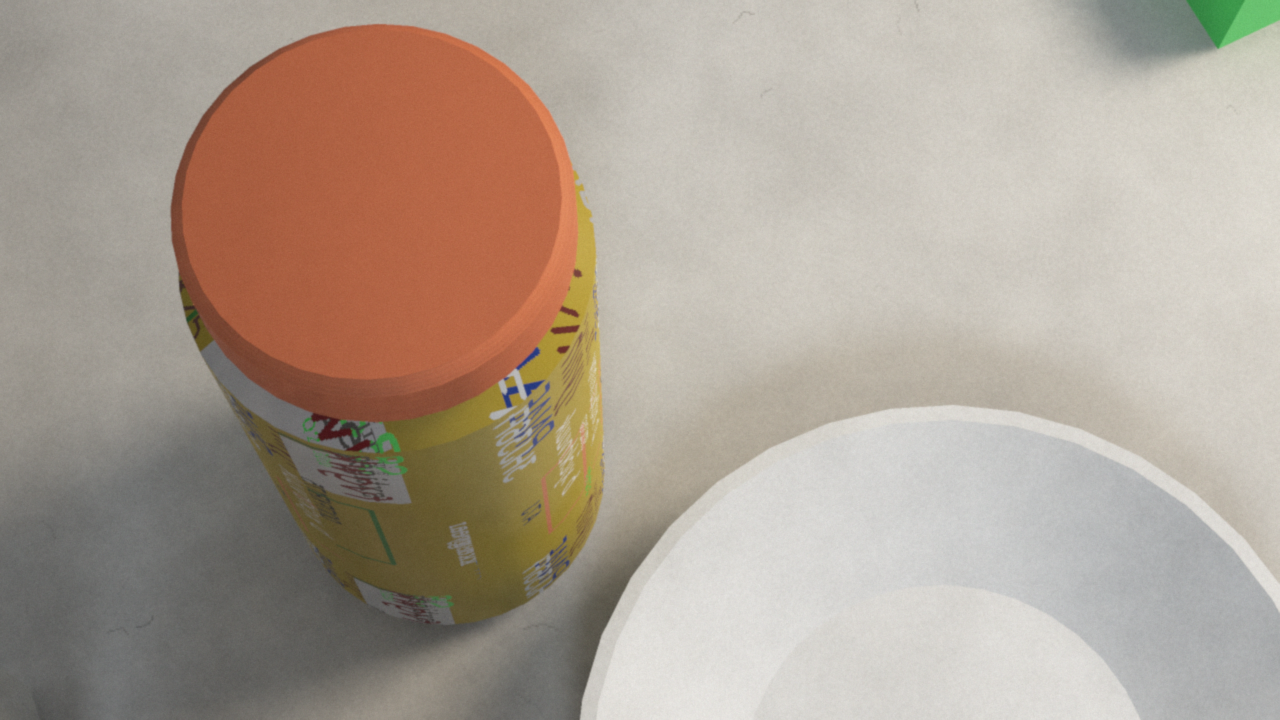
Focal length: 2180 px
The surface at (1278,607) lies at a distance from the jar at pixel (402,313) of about 0.196 m.
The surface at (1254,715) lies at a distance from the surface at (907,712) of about 0.065 m.
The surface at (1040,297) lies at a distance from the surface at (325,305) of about 0.199 m.
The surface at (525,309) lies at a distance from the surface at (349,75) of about 0.044 m.
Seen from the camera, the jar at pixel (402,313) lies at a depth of 0.300 m.
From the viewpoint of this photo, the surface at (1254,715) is 0.411 m away.
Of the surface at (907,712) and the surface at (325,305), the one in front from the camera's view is the surface at (325,305).
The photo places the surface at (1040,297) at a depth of 0.455 m.
